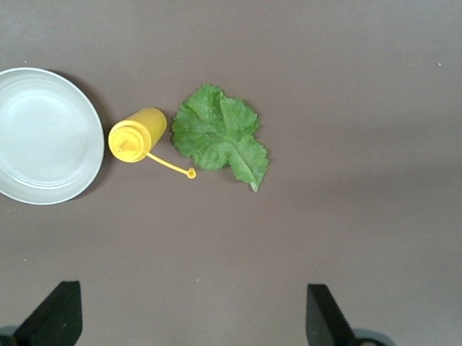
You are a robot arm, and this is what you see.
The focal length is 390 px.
Slicing the image top to bottom at a point between the green lettuce leaf and the yellow squeeze bottle at column 134, row 135, would the green lettuce leaf be in the left or right half? Answer: Right
Suppose someone mistakenly exchanged the positions of the green lettuce leaf and the yellow squeeze bottle at column 134, row 135. Would the yellow squeeze bottle at column 134, row 135 end up on the left or right of the green lettuce leaf from this camera's view? Answer: Right
